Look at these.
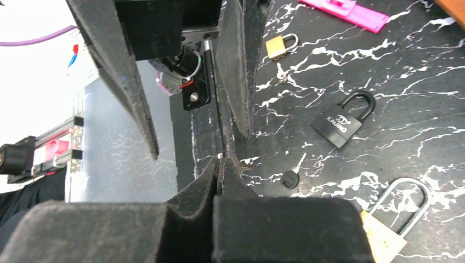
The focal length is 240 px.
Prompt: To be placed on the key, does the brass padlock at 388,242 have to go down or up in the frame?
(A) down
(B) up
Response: B

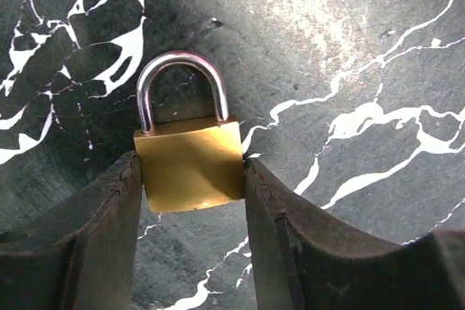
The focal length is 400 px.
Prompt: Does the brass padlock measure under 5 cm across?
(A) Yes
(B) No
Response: A

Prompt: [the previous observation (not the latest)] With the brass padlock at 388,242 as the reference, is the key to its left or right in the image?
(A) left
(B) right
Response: A

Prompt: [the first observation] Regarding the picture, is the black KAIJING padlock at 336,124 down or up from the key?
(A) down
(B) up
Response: B

